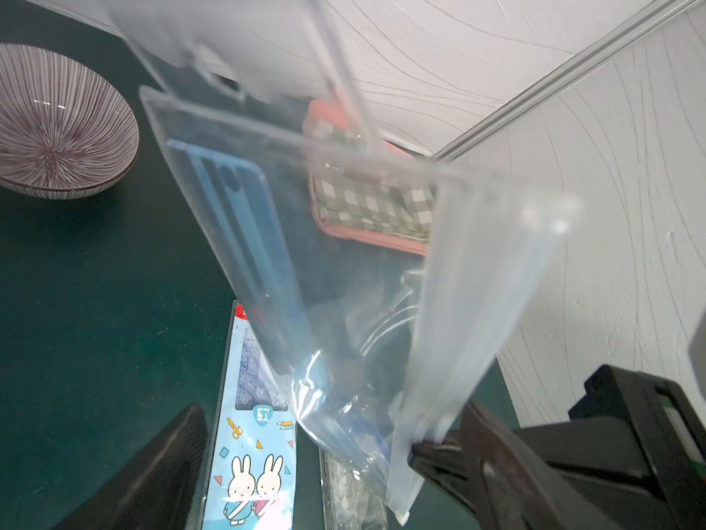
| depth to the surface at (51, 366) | 20.0 centimeters |
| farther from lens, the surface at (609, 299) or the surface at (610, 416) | the surface at (609, 299) |
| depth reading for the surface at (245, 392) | 28.3 centimeters |
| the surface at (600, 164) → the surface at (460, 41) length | 34.3 centimeters |
